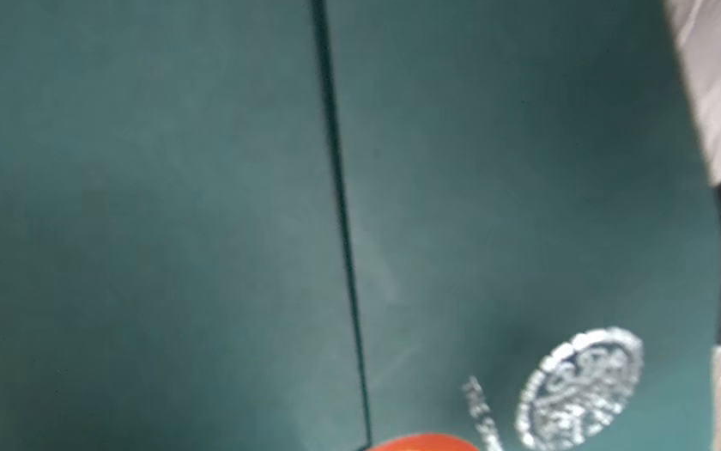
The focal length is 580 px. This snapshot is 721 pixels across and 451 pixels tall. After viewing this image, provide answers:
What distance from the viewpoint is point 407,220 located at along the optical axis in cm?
8.8

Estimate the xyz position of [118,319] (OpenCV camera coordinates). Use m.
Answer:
(-0.033, 0.012, 0.073)

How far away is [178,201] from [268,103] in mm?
15

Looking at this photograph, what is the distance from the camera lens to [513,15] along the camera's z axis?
0.094 meters

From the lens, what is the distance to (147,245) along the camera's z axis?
0.071 meters

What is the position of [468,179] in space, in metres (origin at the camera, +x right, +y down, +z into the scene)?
(0.014, -0.006, 0.092)

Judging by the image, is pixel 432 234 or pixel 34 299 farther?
pixel 432 234

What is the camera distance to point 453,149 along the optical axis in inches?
3.51

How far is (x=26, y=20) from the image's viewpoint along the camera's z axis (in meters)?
0.057

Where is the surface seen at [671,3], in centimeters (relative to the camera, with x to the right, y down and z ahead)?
(6.0, -4.1, 15.2)

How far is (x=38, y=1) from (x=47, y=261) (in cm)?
2.8

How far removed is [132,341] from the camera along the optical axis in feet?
0.248

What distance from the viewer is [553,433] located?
128 millimetres

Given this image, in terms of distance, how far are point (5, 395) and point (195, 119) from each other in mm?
44

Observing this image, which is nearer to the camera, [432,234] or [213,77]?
[213,77]

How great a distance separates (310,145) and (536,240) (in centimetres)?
4.8

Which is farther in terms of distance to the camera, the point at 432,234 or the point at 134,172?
the point at 432,234

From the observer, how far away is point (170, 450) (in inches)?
3.33

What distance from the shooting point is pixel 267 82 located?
0.071 metres

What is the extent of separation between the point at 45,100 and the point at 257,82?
0.025 m

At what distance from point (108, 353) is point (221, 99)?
3.6cm
